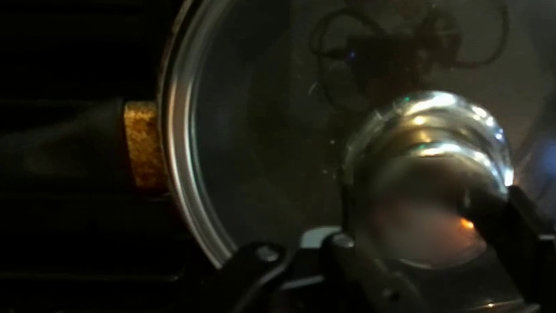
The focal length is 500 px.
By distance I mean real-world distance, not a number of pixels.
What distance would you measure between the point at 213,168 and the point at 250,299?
104mm

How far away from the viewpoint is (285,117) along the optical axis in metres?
0.19

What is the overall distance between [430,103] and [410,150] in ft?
0.08

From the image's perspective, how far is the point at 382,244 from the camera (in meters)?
0.16

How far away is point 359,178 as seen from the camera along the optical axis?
0.16 meters

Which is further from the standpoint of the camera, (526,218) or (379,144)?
(379,144)

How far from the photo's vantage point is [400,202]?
0.15m

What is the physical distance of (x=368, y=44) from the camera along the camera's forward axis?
0.18 m

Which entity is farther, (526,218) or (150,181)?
(150,181)

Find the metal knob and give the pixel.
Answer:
[435, 116]

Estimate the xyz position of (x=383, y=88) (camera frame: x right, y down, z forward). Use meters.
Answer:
(0.039, -0.025, 0.183)

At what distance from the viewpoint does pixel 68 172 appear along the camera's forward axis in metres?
0.23

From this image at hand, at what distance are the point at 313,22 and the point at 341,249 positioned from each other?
0.296 ft

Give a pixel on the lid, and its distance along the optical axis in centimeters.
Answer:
[264, 56], 18.4 centimeters

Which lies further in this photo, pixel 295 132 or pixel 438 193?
pixel 295 132

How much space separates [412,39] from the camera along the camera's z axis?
0.17 metres

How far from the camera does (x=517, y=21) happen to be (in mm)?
169

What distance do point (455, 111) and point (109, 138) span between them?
140mm

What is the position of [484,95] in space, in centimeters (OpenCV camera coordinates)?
(7.7, -2.3, 18.0)
